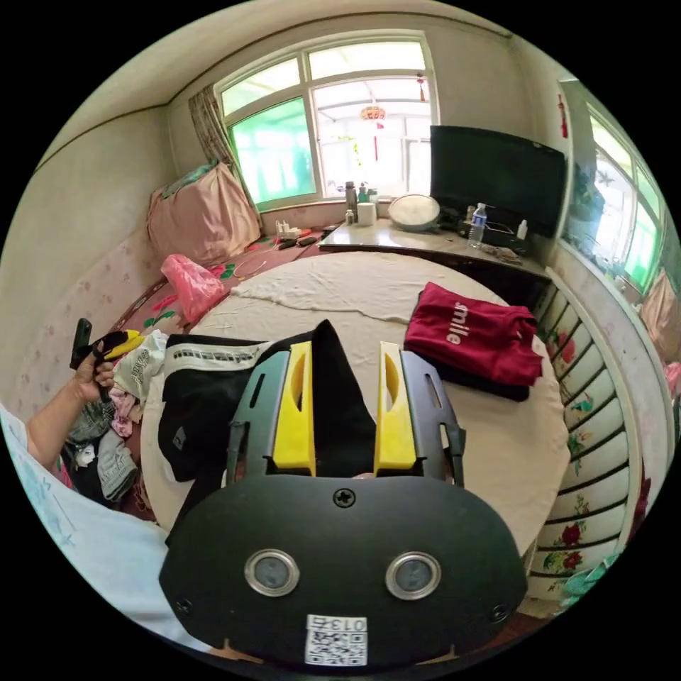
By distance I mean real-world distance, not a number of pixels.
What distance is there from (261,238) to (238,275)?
0.751 m

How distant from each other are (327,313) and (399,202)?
40.99 inches

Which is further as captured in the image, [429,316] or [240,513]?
[429,316]

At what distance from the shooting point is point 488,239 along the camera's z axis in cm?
84.0

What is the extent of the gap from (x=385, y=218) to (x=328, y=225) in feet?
1.515

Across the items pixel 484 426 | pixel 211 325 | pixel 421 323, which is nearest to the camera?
pixel 484 426

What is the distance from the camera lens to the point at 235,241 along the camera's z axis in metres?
1.392

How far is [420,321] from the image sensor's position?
439 mm

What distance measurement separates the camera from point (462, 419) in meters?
0.345

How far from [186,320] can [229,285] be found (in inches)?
12.85

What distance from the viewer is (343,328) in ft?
1.806

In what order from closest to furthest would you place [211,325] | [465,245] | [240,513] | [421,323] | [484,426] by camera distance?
1. [240,513]
2. [484,426]
3. [421,323]
4. [211,325]
5. [465,245]

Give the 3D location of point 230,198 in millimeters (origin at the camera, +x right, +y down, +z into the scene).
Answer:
(-934, -1230, 1247)

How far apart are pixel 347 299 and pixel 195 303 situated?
753mm

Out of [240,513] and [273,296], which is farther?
[273,296]

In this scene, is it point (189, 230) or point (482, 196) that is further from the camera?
point (189, 230)

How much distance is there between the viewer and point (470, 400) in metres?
0.369

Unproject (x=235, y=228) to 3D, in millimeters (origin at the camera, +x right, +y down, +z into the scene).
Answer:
(-894, -981, 1367)

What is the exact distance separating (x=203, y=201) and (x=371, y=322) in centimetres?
168.0

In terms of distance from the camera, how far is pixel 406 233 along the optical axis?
1.006 m

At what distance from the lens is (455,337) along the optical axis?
40.3cm

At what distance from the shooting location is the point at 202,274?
87.1cm

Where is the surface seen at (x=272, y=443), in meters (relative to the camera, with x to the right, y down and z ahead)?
(-0.025, 0.035, 0.064)
